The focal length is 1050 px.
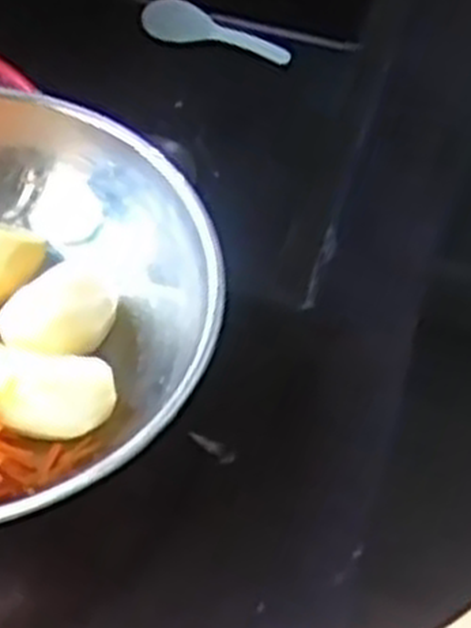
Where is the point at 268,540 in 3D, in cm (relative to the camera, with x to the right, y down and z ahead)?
(1.7, 11.9, 56.0)

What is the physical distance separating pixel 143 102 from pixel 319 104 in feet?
0.85

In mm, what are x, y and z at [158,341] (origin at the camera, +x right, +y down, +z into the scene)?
(-45, 16, 607)

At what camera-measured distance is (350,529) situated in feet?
1.88

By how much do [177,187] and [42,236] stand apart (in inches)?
3.73

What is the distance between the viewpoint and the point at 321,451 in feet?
1.98

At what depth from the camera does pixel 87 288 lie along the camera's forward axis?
0.60 metres

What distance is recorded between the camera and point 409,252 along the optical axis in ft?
4.79

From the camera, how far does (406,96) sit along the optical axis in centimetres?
128.0

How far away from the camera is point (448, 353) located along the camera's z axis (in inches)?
63.60

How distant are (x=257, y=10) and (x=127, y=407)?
750mm

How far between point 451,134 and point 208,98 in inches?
11.91

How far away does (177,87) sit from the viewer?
1338 mm

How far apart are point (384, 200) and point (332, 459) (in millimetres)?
837

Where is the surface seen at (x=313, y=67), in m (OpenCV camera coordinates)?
(0.084, -0.271, 1.168)

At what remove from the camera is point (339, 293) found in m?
0.69

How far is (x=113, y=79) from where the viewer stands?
134.6 centimetres

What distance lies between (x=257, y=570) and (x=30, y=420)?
5.57 inches
